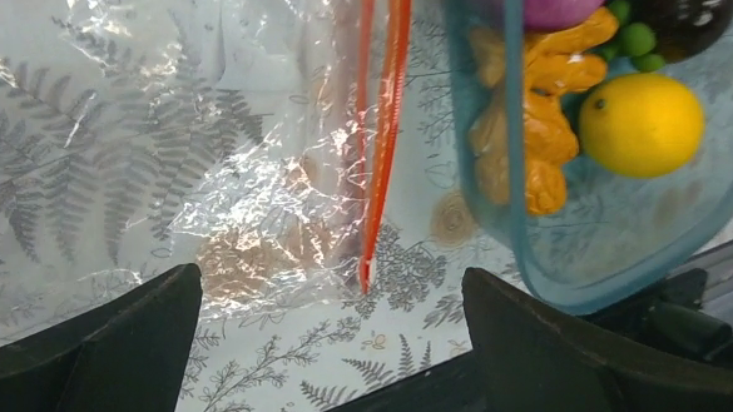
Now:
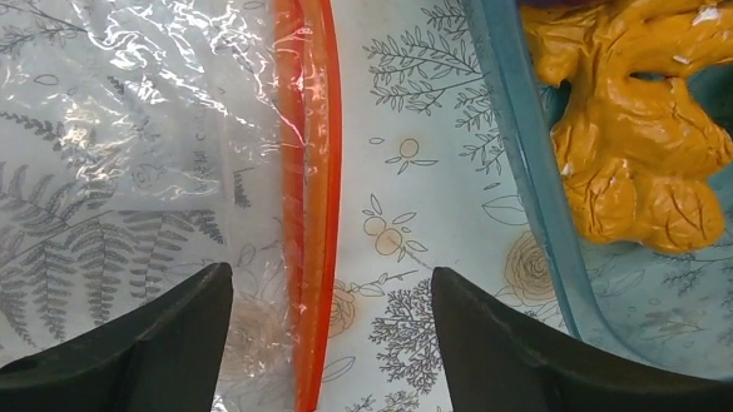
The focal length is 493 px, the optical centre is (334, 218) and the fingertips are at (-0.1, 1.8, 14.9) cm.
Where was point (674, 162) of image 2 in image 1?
[548, 151]
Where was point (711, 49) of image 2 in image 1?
[574, 81]
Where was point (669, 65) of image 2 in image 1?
[551, 87]
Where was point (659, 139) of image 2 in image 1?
[543, 134]
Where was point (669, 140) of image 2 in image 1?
[548, 136]
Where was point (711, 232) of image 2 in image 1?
[559, 202]
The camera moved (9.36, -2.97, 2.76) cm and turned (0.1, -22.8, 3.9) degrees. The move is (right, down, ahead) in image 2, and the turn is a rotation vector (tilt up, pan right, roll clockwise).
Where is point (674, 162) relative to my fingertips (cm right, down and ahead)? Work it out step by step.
Same point in image 1: (548, 151)
Lens distortion: small
Without the rotation = (548, 151) rotated by (-0.1, 22.8, -3.9) degrees = (841, 103)
Shift in x = 841 - 674 = 167 px
Pixels from centre = 841 - 334 = 507 px
Depth = (focal length · move right - pixels from centre · move ahead) / shift = (493 · 9.36 - 507 · 2.76) / 167 = (4614.48 - 1399.32) / 167 = 3215.16 / 167 = 19.3 cm
Right of the camera ≈ 13.5 cm
Down from the camera ≈ -2.2 cm
Offset = (right, down, depth) - fingertips = (13.5, -2.2, 19.3) - (-0.1, 1.8, 14.9) = (13.6, -4.0, 4.4) cm
Is that point where the fingertips would close? no
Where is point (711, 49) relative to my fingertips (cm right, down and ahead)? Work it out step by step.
Same point in image 1: (574, 81)
Lens distortion: small
Without the rotation = (574, 81) rotated by (-0.1, 22.8, -3.9) degrees = (880, 3)
Shift in x = 880 - 711 = 169 px
Pixels from centre = 880 - 334 = 546 px
Depth = (focal length · move right - pixels from centre · move ahead) / shift = (493 · 9.36 - 546 · 2.76) / 169 = (4614.48 - 1506.96) / 169 = 3107.52 / 169 = 18.4 cm
Right of the camera ≈ 14.3 cm
Down from the camera ≈ -6.4 cm
Offset = (right, down, depth) - fingertips = (14.3, -6.4, 18.4) - (-0.1, 1.8, 14.9) = (14.4, -8.2, 3.5) cm
Is that point where the fingertips would close? no
